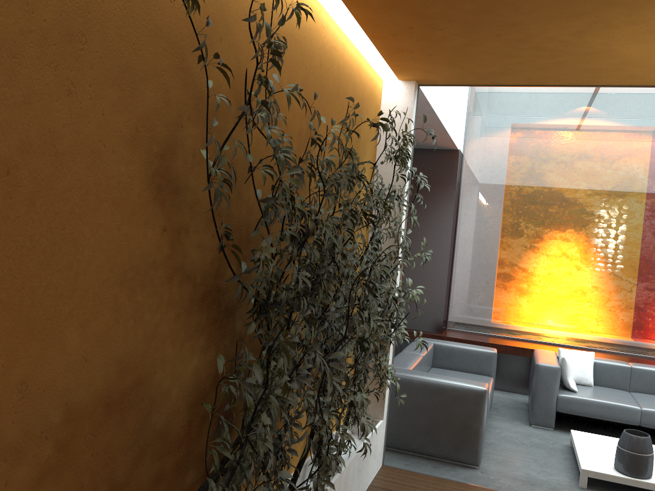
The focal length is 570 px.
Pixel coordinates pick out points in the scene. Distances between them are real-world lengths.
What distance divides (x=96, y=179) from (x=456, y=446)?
3930 mm

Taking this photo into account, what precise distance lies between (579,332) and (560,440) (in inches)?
87.1

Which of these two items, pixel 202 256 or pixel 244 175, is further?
pixel 244 175

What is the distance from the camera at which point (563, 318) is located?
734 centimetres

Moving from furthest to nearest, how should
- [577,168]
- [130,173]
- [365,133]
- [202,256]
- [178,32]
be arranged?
1. [577,168]
2. [365,133]
3. [202,256]
4. [178,32]
5. [130,173]

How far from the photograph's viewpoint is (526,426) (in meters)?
5.81

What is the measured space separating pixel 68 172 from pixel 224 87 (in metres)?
0.85

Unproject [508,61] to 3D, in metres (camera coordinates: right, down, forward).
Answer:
(1.16, -1.19, 3.64)

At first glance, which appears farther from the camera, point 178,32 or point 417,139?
point 417,139

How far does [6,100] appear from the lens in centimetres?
127

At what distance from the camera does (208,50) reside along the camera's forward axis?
2.02 m

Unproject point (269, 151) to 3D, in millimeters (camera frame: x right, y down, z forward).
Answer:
(-263, -428, 2574)

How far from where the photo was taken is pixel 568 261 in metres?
7.32

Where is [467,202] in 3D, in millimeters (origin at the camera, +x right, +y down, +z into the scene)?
(1905, -588, 7731)

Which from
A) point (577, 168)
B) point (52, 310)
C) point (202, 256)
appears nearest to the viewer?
point (52, 310)

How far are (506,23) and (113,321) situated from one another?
252cm

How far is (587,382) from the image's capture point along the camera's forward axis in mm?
6104

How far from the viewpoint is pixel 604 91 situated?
7.19 m

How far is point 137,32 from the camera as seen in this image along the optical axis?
1.66 metres

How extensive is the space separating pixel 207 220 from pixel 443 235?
5587 millimetres

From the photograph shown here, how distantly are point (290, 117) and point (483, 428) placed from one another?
3129mm

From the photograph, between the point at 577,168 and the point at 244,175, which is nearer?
the point at 244,175

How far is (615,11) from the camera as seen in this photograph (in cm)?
277
